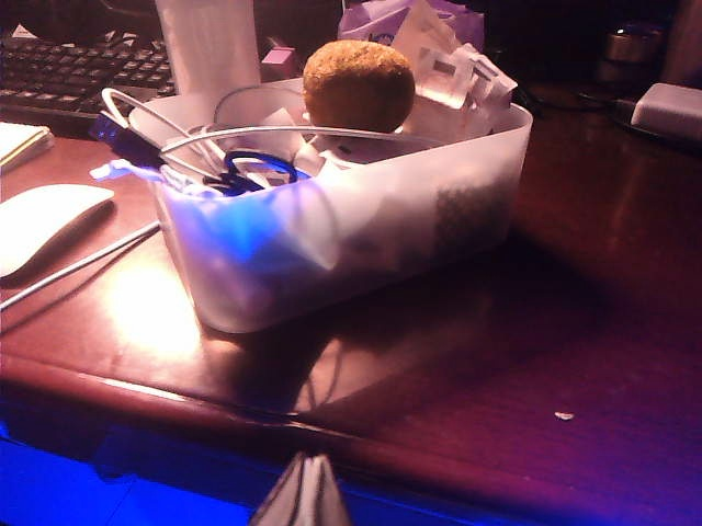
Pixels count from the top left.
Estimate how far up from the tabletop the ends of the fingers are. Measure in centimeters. The tips are 10.9 cm up.
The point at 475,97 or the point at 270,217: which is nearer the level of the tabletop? The point at 270,217 is lower.
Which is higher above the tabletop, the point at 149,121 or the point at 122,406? It's the point at 149,121.
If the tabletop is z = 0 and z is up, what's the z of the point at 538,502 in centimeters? It's 0.0 cm up.
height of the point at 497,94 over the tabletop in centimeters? Its height is 9.5 cm.
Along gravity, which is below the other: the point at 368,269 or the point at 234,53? It's the point at 368,269.
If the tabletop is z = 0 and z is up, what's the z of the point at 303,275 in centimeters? It's 3.0 cm up.
